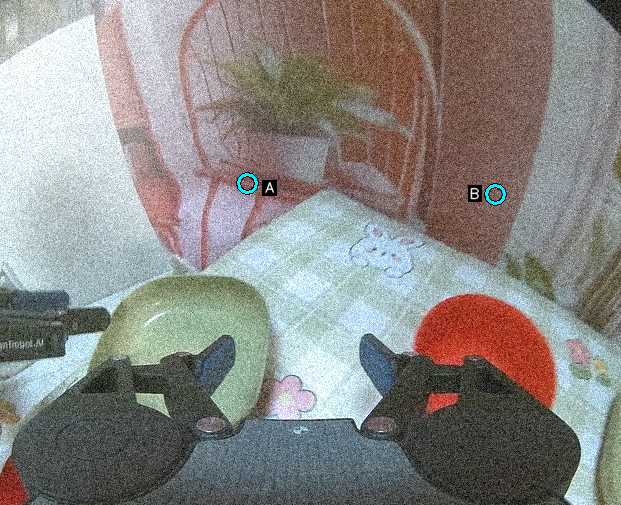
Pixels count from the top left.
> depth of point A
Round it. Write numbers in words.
Fifty-three centimetres.
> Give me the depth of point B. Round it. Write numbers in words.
Twenty-seven centimetres.
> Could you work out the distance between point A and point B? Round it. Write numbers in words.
Forty-two centimetres.
